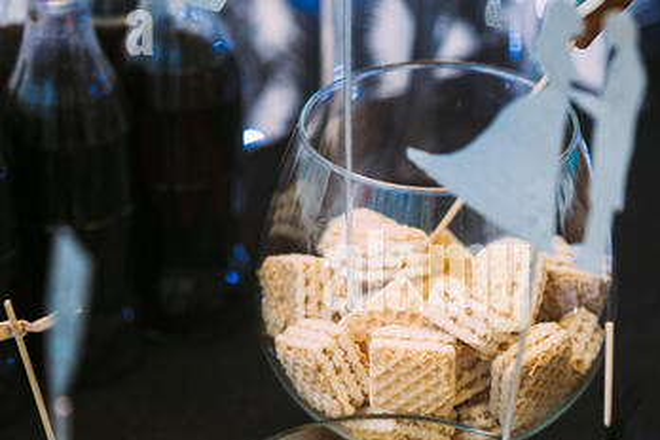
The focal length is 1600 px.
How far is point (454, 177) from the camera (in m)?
0.55
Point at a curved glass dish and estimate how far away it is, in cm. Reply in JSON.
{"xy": [416, 251], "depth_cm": 64.2}
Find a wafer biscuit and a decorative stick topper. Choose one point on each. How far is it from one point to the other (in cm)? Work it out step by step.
Wafer biscuit: pixel (403, 433), depth: about 62.7 cm
Decorative stick topper: pixel (611, 135), depth: about 52.1 cm
Difference in the image plane: about 12.6 cm
Depth difference = 62.7 - 52.1 = 10.6 cm
Total distance = sqrt(difference in the image plane^2 + depth difference^2) = sqrt(12.6^2 + 10.6^2) = 16.5 cm
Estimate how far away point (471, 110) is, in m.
0.76
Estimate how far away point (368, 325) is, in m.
0.65
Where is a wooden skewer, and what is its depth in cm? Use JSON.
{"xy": [607, 427], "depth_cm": 63.4}
